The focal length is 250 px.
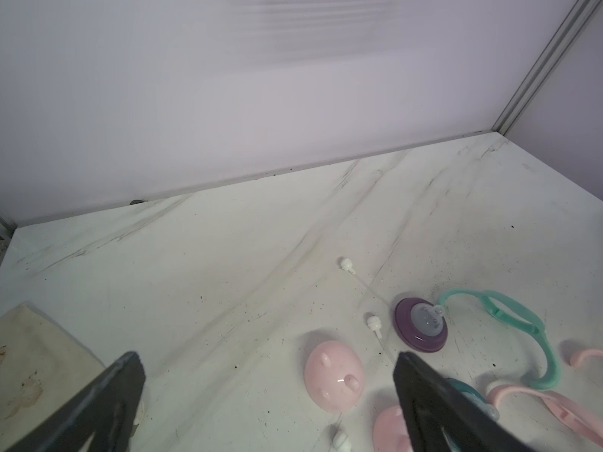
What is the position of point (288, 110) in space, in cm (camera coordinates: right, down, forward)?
(-2.9, -21.0, 49.2)

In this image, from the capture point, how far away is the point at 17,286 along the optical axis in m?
0.333

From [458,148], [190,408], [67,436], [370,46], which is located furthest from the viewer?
[458,148]

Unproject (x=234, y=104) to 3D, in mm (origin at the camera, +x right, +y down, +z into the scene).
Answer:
(-121, -204, 442)

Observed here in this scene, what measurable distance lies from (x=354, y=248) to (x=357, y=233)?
0.104ft

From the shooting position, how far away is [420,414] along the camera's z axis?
88 millimetres

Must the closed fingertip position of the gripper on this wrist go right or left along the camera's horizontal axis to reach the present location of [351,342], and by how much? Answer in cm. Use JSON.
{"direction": "right", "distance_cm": 7.5}

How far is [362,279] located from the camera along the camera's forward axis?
41.2cm

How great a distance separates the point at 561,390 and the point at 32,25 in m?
0.771

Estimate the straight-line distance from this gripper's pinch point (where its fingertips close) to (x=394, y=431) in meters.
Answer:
0.241

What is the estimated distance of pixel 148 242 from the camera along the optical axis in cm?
40.7

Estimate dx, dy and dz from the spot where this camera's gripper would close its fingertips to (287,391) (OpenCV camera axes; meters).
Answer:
(-0.007, 0.135, 0.209)

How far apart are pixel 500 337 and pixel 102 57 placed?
25.88 inches

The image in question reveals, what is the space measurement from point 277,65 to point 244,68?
5.8 cm

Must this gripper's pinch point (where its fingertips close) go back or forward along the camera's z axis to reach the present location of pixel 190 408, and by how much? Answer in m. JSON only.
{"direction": "forward", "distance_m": 0.184}

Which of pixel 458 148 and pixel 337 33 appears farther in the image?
pixel 458 148

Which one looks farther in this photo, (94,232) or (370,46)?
(370,46)

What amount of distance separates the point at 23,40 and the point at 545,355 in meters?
0.747

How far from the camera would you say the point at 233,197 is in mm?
490

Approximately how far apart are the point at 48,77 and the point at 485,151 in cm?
87.4

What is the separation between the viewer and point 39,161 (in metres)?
0.373

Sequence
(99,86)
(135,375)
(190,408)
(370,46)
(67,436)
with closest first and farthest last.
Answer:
(67,436) < (135,375) < (190,408) < (99,86) < (370,46)

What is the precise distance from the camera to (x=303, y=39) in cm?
41.6

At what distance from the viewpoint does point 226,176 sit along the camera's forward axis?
0.540 metres

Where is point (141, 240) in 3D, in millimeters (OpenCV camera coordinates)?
(-274, 23, 406)

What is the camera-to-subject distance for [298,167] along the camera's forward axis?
1.955 ft
